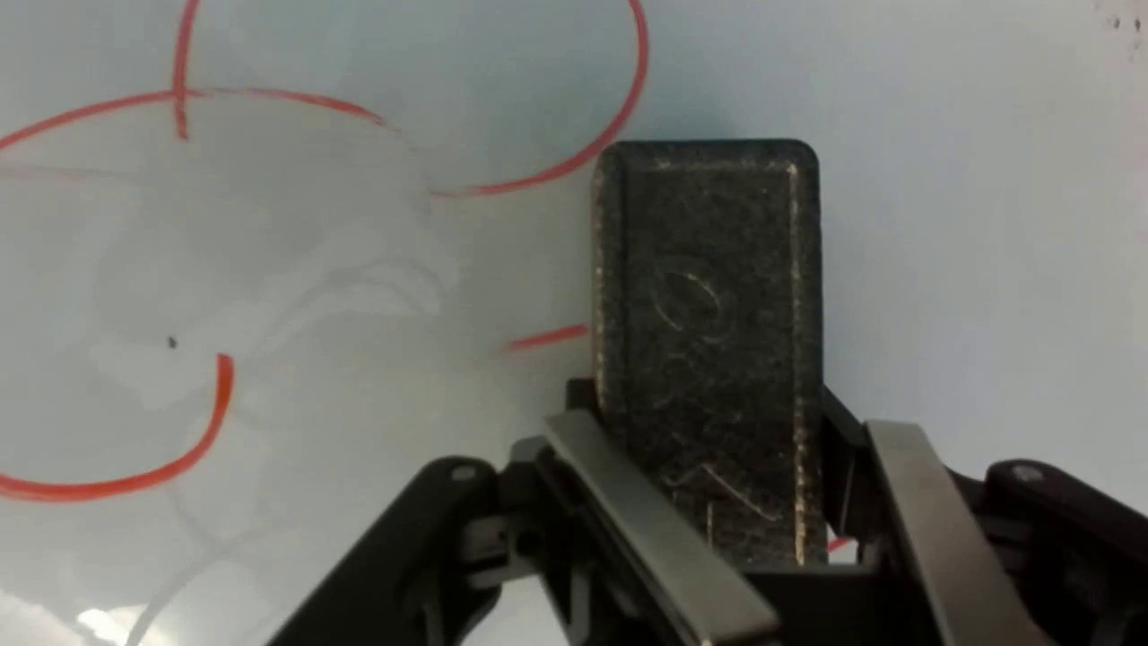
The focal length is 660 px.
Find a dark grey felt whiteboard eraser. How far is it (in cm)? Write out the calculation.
Position in the image: (707, 209)
Edges: (594, 354), (822, 351)
Size in pixels = √((822 - 594)² + (354 - 351)²) = 228 px
Physical size ≈ 4.9 cm
Depth = focal length × physical size / size in pixels = 660 × 4.9 / 228 = 14.2 cm
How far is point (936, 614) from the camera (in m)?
0.075
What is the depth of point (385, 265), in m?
0.167
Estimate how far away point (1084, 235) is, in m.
0.203
